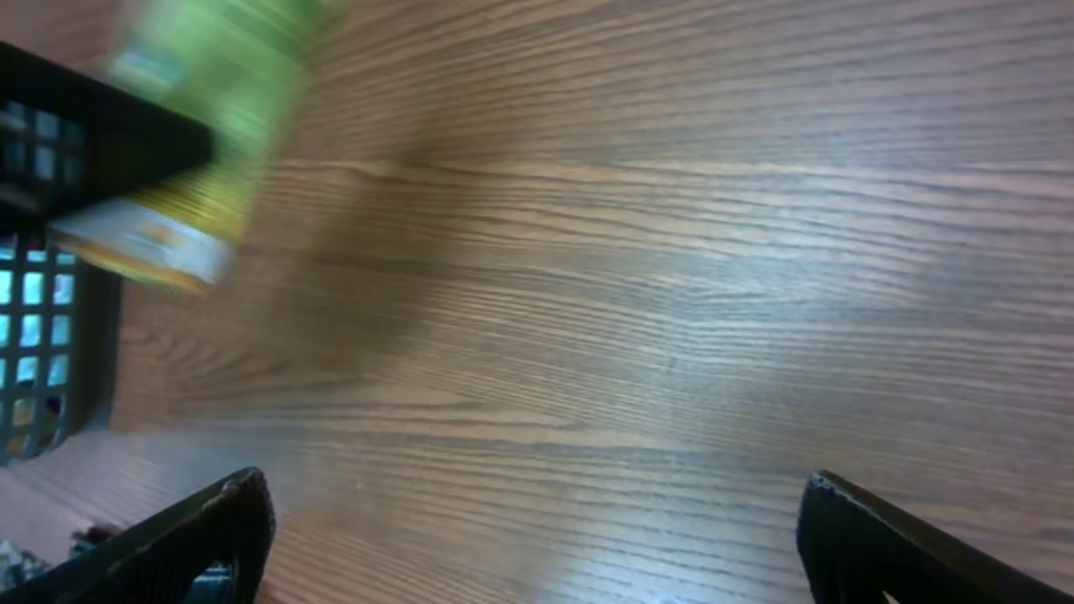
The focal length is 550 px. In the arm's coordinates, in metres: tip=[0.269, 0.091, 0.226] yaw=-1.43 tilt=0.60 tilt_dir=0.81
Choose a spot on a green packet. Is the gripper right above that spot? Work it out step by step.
Green packet: pixel (210, 56)
Spot straight below the gripper: (694, 374)
Gap right in the picture ≈ -0.146 m
Gap up in the picture ≈ 0.125 m
Picture right, in the arm's axes = (cos(yaw), sin(yaw)) = (cos(-1.43), sin(-1.43)) = (0.140, -0.990)
Picture up, in the arm's axes = (-sin(yaw), cos(yaw)) = (0.990, 0.140)
Move = gap right × picture right + gap up × picture up = -0.146 × (0.140, -0.990) + 0.125 × (0.990, 0.140) = (0.103, 0.162) m
Goal = tip + move = (0.269, 0.091) + (0.103, 0.162) = (0.372, 0.253) m
Length of the move = √(0.103² + 0.162²) = 0.192 m
Lined up (within 0.02 m)? 0.192 ≥ 0.02, so no
